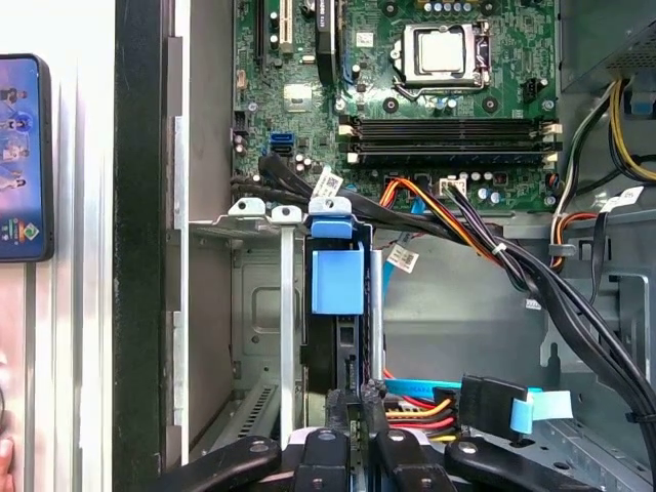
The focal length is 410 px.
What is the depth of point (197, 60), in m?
0.23
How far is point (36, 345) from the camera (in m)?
0.33
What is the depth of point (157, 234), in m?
0.15
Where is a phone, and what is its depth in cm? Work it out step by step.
Pixel: (24, 159)
Edge pixels: (27, 54), (27, 260)
Size in the image = 260 - 54 = 206 px
True size ≈ 16.5 cm
Depth = focal length · true size / size in the image = 410 · 16.5 / 206 = 32.8 cm
